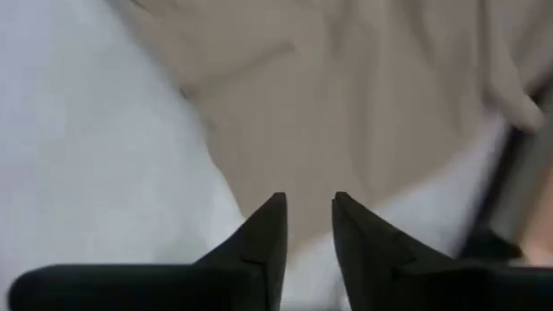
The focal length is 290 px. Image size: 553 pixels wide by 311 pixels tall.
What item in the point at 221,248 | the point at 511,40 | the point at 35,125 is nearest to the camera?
the point at 221,248

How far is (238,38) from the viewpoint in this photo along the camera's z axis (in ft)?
0.825

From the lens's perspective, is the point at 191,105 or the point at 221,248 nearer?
the point at 221,248

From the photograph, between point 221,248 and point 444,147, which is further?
point 444,147

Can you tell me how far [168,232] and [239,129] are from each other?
0.412 feet

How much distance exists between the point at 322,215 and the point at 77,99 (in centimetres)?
26.0

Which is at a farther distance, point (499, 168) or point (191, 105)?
point (499, 168)

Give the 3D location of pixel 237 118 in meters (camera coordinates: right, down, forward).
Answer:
(-0.036, -0.034, 0.273)

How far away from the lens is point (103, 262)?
28.0 centimetres

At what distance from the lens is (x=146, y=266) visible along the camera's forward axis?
3.6cm

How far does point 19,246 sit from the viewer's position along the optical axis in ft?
0.852

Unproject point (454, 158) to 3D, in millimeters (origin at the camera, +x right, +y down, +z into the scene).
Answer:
(227, 3, 363)

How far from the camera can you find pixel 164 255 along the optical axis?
11.73 inches

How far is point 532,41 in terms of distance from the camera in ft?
1.104

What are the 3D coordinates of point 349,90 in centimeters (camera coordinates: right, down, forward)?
(7.5, -6.6, 29.4)

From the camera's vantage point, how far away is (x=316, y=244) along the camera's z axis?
34.6 cm

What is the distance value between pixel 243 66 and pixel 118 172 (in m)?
0.145

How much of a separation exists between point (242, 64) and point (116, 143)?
0.129 meters

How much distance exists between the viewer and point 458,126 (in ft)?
1.142

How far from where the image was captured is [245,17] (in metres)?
0.248

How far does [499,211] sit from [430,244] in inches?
4.38

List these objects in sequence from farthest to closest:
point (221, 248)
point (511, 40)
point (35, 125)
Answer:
1. point (511, 40)
2. point (35, 125)
3. point (221, 248)

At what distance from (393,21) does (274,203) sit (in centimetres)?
26.8
